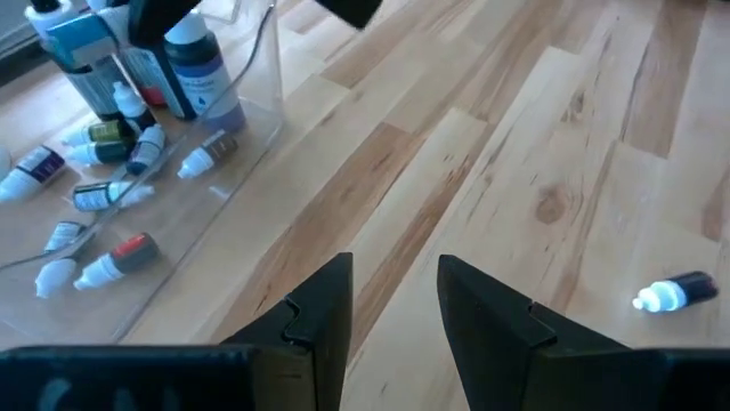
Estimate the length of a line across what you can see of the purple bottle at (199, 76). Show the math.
True size ≈ 3.3 cm
Edges: (181, 84), (225, 66)
Apparent size = √((225 - 181)² + (84 - 66)²) = 48 px
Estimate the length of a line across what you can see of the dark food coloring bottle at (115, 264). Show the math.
True size ≈ 5.6 cm
Edges: (76, 287), (155, 243)
Apparent size = √((155 - 76)² + (287 - 243)²) = 90 px
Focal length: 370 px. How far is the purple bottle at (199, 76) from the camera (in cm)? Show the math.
Depth = focal length · true size / apparent size = 370 · 3.3 / 48 = 25.4 cm
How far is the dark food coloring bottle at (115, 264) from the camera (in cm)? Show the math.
Depth = focal length · true size / apparent size = 370 · 5.6 / 90 = 23.0 cm
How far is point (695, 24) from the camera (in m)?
0.441
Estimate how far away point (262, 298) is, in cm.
24.0
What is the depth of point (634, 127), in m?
0.339
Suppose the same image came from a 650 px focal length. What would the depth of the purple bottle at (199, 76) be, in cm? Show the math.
Depth = focal length · true size / apparent size = 650 · 3.3 / 48 = 44.7 cm
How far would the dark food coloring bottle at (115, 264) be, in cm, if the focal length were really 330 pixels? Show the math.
Depth = focal length · true size / apparent size = 330 · 5.6 / 90 = 20.5 cm
